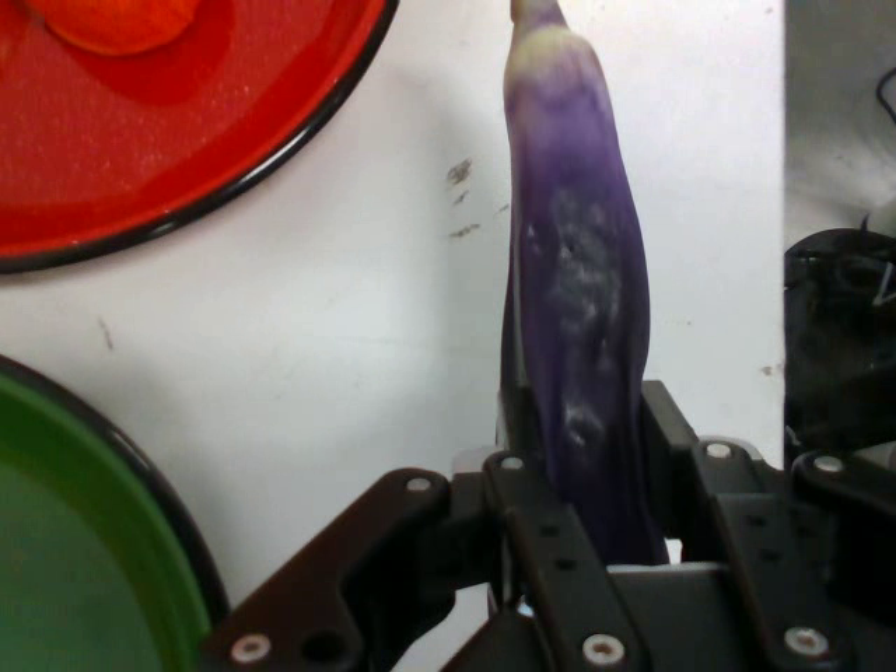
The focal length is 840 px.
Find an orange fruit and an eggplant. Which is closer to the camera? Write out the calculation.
Orange fruit: at (104, 27), depth: about 25.6 cm
Eggplant: at (577, 311), depth: about 17.1 cm
Depths: 17.1 < 25.6
Closer: eggplant
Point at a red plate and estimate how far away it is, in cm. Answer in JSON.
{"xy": [122, 147], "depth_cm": 26.5}
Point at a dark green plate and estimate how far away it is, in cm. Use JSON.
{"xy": [109, 584], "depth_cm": 23.6}
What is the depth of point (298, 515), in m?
0.248
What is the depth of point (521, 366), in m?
0.179
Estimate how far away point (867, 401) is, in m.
0.670
